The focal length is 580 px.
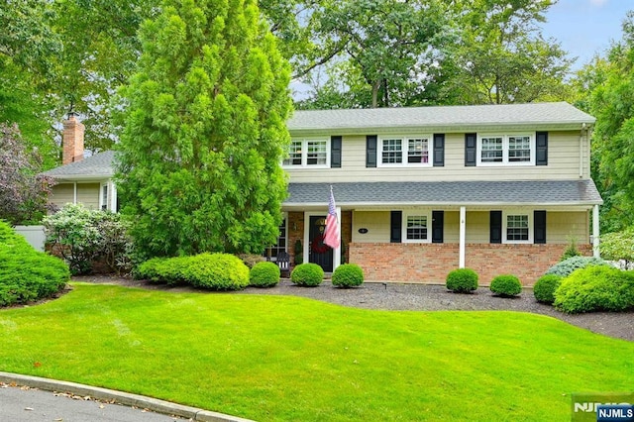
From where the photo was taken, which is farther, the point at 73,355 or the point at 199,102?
the point at 199,102

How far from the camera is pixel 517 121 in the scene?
1948 centimetres

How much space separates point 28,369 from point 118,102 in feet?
39.0

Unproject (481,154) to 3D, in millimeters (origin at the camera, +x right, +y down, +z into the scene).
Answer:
(5701, -1969, 20016)

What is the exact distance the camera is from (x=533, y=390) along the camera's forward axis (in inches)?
297

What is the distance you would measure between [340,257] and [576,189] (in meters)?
7.90

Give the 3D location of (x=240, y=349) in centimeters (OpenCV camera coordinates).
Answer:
(-118, 213, 894)

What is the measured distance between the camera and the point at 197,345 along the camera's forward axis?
9.16 metres

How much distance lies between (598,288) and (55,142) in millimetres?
32882

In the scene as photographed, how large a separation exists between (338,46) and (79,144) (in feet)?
54.2

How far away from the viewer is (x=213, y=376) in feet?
25.2

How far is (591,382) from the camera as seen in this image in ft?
26.5

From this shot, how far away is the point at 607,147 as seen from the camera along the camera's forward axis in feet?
48.4

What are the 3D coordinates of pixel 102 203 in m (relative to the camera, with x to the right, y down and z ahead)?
(-8.36, -0.29, 22.56)

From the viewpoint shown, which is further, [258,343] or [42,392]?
[258,343]

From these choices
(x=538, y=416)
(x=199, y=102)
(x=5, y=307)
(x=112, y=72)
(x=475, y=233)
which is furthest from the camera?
(x=112, y=72)

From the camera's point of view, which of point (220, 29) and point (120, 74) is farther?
point (120, 74)

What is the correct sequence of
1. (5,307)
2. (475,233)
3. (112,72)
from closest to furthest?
(5,307), (475,233), (112,72)

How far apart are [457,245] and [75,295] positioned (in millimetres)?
11441

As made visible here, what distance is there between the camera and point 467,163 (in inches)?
789

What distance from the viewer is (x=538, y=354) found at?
31.5ft

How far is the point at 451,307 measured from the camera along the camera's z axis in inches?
545

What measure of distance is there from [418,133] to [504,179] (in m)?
3.34
